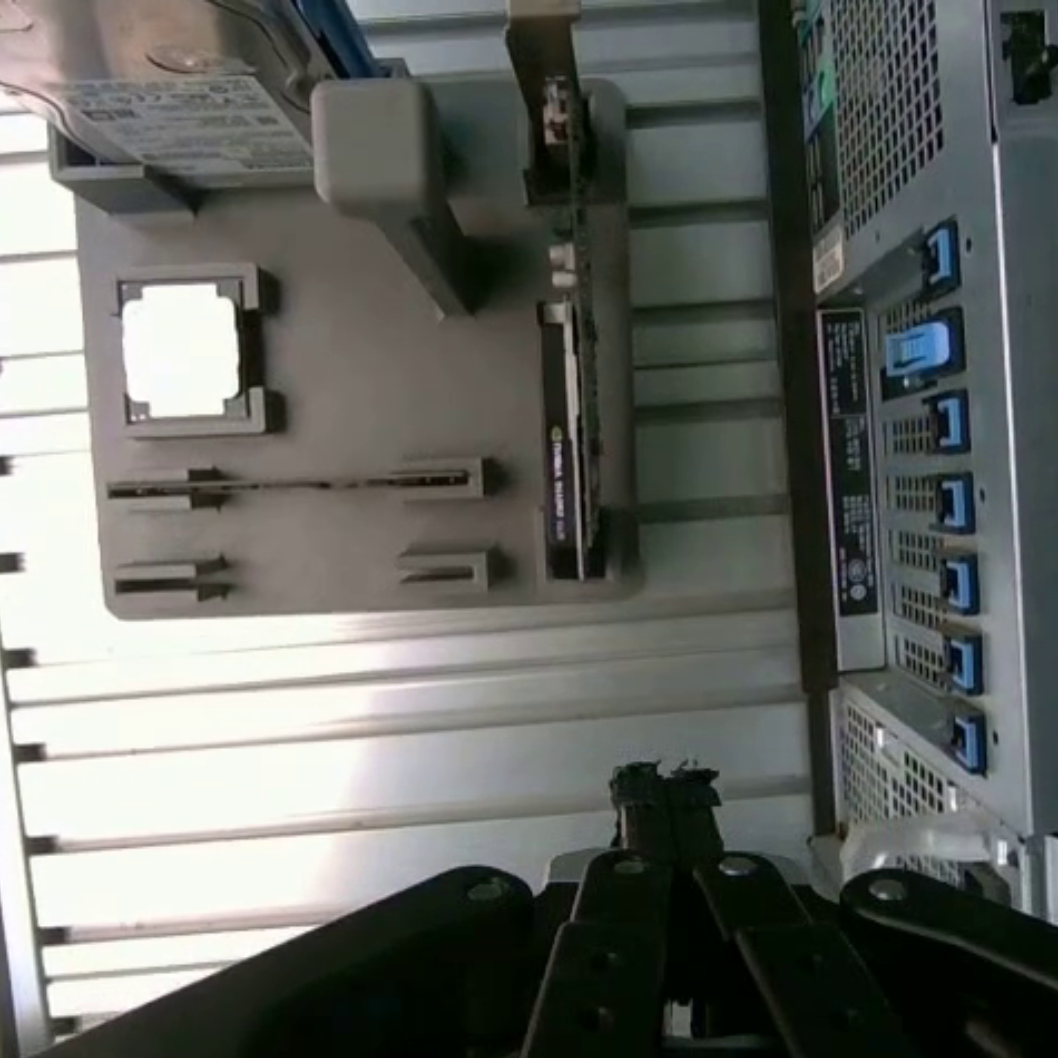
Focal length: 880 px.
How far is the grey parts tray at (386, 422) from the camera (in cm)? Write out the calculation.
Physical size ≈ 21.6 cm
Opposite edges: (87, 357), (628, 338)
Apparent size = √((628 − 87)² + (357 − 338)²) = 541 px
Depth = focal length × physical size / apparent size = 880 × 21.6 / 541 = 35.1 cm
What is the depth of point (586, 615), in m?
0.365
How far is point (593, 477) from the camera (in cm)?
30.0
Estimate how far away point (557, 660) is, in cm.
36.5
